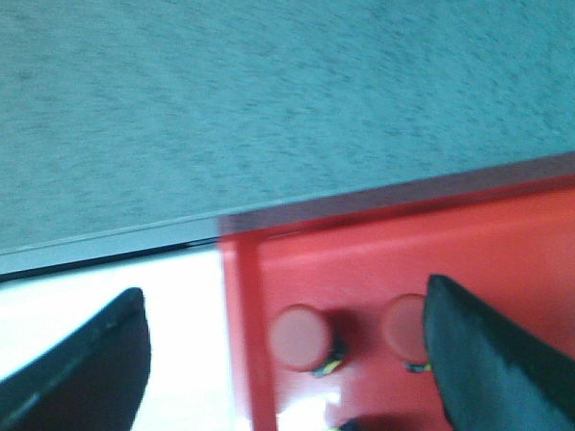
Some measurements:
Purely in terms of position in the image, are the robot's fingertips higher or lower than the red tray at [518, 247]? lower
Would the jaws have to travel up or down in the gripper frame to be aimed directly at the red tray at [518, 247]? down
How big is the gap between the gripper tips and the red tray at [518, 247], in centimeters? approximately 27.2 centimeters
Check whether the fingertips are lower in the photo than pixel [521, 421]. no
